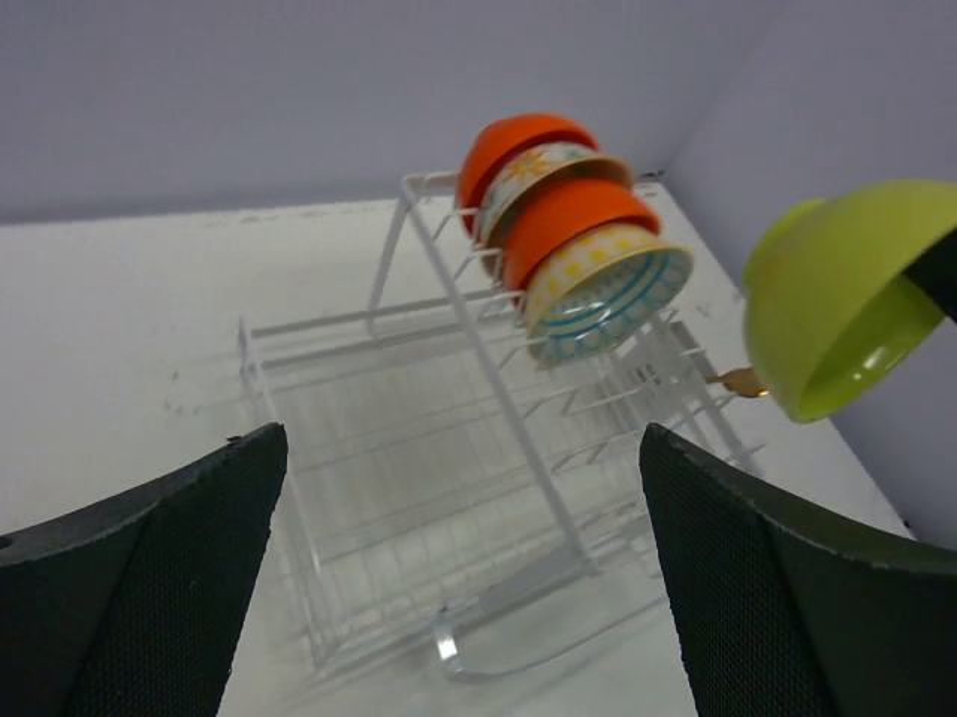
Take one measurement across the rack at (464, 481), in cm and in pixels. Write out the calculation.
Actual span ≈ 40.0 cm
Opposite edges: (379, 259), (583, 643)
Span in pixels = √((583 - 379)² + (643 - 259)²) = 435 px
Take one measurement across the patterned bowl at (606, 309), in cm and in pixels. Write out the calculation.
Actual span ≈ 9.8 cm
Opposite edges: (533, 338), (662, 241)
Span in pixels = √((662 - 533)² + (338 - 241)²) = 161 px
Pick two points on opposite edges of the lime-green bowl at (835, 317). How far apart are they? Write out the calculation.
Actual span ≈ 8.8 cm
Opposite edges: (850, 193), (850, 401)
Span in pixels = 401 - 193 = 208 px
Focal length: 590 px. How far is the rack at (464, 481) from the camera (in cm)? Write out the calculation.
Distance from the camera = focal length × actual span / span in pixels = 590 × 40.0 / 435 = 54.3 cm
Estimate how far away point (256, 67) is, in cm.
55.3
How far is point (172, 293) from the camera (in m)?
0.591
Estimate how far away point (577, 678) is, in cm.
52.5
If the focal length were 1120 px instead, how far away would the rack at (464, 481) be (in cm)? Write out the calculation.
Distance from the camera = focal length × actual span / span in pixels = 1120 × 40.0 / 435 = 103.0 cm
